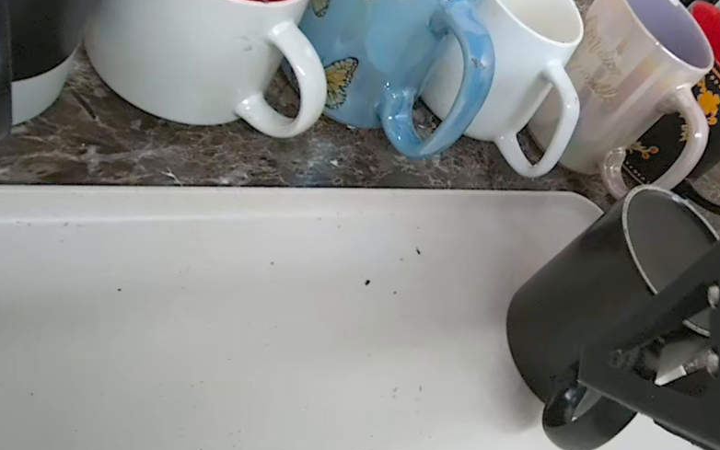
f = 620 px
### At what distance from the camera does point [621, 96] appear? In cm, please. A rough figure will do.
about 37 cm

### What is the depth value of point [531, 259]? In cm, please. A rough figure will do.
about 37 cm

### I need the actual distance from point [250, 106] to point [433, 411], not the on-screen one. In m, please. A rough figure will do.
about 0.16 m

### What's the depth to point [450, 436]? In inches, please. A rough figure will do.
about 11 in

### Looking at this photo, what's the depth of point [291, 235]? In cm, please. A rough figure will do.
about 31 cm

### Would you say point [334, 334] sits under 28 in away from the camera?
yes

